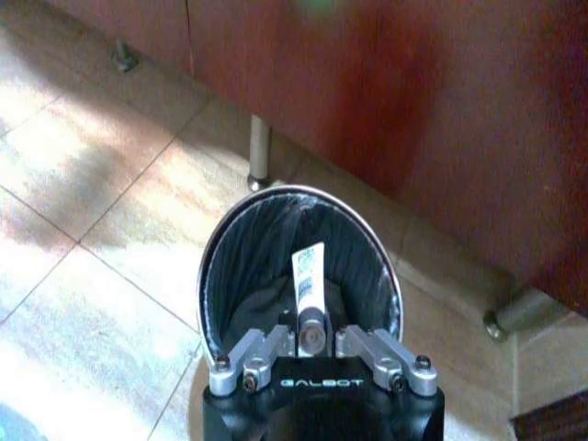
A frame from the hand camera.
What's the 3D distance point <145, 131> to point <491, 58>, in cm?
74.8

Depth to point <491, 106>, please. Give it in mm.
384

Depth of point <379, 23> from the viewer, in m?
0.393

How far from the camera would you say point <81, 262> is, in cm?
59.2

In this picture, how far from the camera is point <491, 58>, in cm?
35.8

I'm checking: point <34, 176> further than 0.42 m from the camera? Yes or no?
yes

